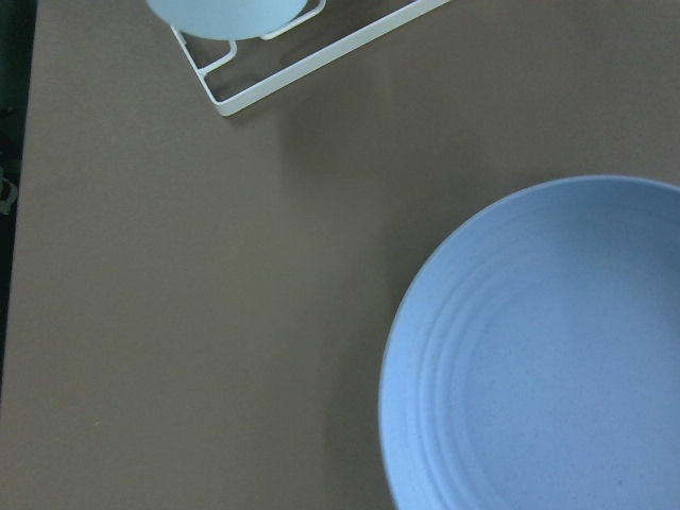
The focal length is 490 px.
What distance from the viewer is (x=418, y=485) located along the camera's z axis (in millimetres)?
237

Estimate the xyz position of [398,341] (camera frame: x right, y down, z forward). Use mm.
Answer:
(29, 41, 243)

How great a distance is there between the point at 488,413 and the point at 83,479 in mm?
213

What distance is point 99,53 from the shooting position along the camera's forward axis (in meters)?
0.310

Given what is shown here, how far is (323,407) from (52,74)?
0.862 feet

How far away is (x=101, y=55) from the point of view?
1.016 feet

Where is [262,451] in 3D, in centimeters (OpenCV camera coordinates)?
(-4.0, 10.1, 25.8)

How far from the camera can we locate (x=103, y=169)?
0.293 m

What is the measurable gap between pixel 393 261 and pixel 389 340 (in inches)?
2.09

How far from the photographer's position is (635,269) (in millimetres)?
265

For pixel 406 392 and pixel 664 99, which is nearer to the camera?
pixel 406 392

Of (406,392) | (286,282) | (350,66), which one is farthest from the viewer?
(350,66)

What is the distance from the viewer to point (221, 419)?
0.262 m

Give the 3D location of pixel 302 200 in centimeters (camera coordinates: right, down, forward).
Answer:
(-2.2, -3.3, 28.5)

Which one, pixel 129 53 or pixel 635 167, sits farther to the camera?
pixel 129 53

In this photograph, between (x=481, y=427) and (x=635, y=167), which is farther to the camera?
(x=635, y=167)

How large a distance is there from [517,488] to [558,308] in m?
0.094

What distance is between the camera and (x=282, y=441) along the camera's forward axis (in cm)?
25.8

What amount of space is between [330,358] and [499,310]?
9.4 cm

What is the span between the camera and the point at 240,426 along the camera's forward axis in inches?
10.26

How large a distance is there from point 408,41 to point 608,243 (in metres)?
0.166

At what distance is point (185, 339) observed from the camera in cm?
27.1

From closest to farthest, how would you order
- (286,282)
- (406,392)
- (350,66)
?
(406,392) < (286,282) < (350,66)
